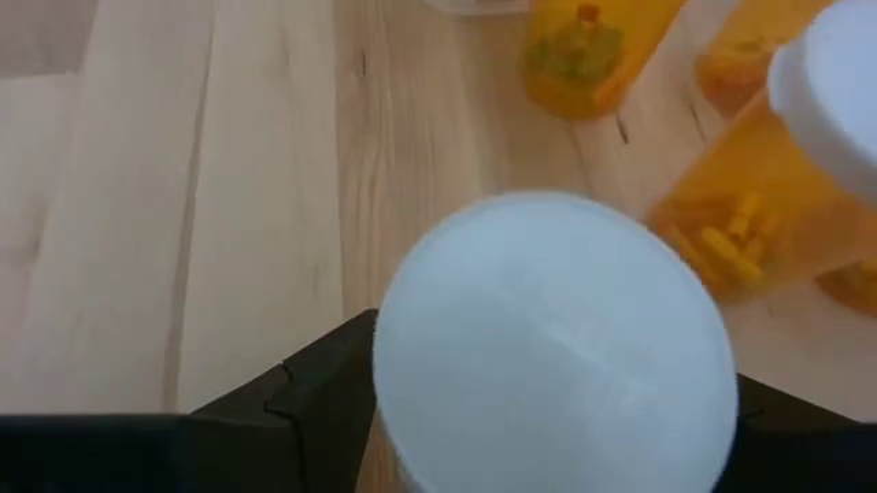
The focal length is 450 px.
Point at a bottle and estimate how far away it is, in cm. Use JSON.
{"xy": [765, 217], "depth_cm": 9.6}
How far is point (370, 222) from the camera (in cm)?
13.3
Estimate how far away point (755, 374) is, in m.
0.119
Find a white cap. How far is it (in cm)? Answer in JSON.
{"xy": [555, 378], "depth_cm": 5.4}
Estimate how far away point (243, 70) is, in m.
0.153
